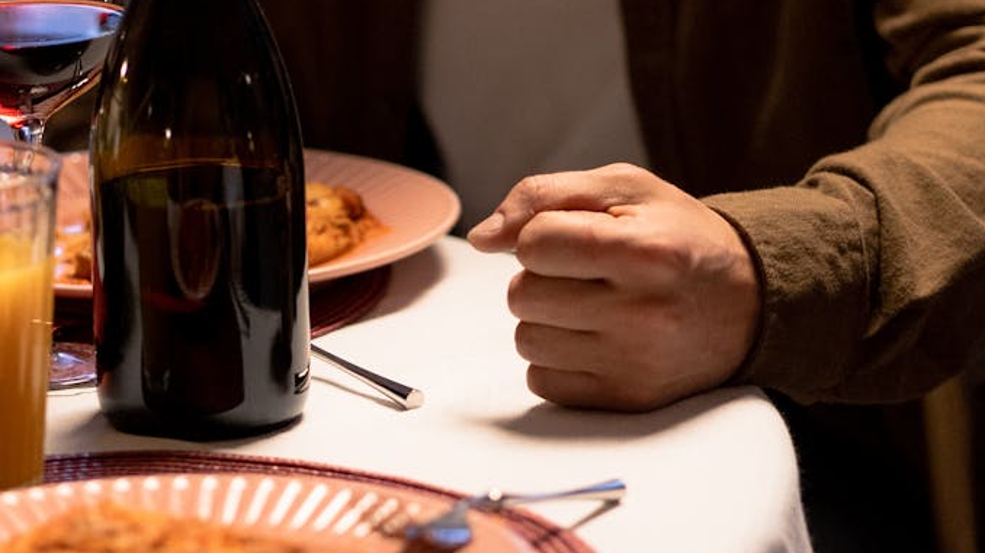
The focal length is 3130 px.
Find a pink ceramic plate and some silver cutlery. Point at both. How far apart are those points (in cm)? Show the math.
Pink ceramic plate: at (375, 185), depth ≈ 170.7 cm
Silver cutlery: at (459, 531), depth ≈ 117.5 cm
Difference in the image plane ≈ 17.7 cm
Depth difference = 170.7 - 117.5 = 53.2 cm
Total distance = √(difference in the image plane² + depth difference²) = √(17.7² + 53.2²) = 56.1 cm
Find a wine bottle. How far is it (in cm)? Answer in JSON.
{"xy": [198, 156], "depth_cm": 136.5}
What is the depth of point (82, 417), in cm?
138.1
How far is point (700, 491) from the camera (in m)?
1.27
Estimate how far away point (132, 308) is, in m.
1.33
